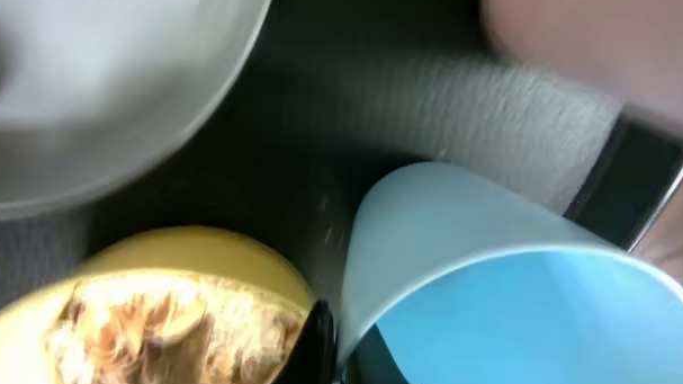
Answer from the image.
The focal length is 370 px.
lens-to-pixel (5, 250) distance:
13.6 cm
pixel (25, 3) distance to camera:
10.6 cm
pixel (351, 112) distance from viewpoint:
13.4 cm
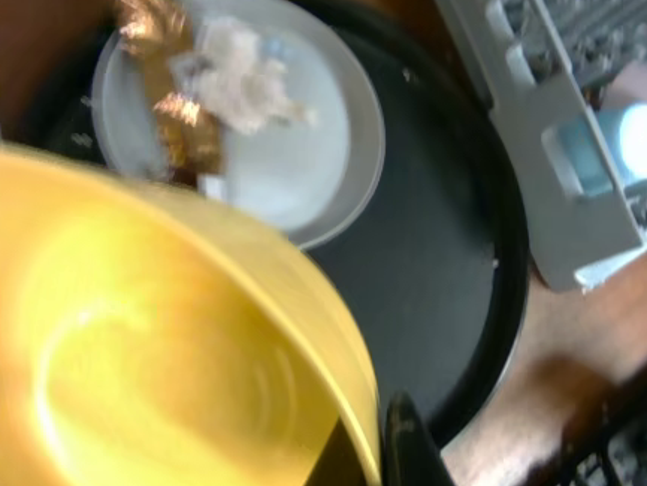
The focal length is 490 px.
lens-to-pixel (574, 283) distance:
39.2 cm
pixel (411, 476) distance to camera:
6.1 cm
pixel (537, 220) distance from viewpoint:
39.9 cm
